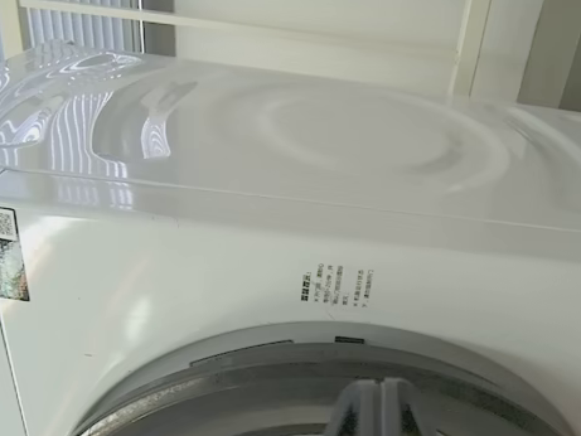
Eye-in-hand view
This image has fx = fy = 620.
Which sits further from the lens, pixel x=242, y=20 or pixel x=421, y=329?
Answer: Pixel x=242, y=20.
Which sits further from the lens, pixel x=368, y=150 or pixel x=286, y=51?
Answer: Pixel x=286, y=51.
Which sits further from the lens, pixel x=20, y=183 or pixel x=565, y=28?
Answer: Pixel x=565, y=28.
